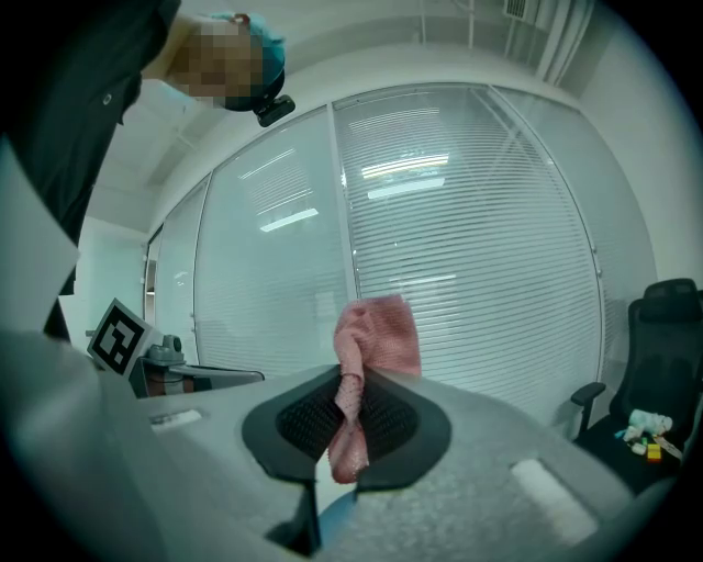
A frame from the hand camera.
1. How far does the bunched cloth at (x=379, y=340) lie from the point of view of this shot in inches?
The range from the camera to the bunched cloth at (x=379, y=340) is 4.7 inches.
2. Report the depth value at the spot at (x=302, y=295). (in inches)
The spot at (x=302, y=295) has a depth from the camera of 25.4 inches.
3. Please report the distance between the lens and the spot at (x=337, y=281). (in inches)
The distance from the camera to the spot at (x=337, y=281) comes out to 24.3 inches.
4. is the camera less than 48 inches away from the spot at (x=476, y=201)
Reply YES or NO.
YES
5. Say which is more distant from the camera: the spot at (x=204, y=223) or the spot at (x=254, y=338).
Comparing how far the spot at (x=204, y=223) and the spot at (x=254, y=338) are from the camera, the farther is the spot at (x=204, y=223).
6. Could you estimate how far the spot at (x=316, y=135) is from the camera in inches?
The depth of the spot at (x=316, y=135) is 30.7 inches.
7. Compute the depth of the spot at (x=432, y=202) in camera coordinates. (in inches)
The camera sees the spot at (x=432, y=202) at a depth of 22.6 inches.
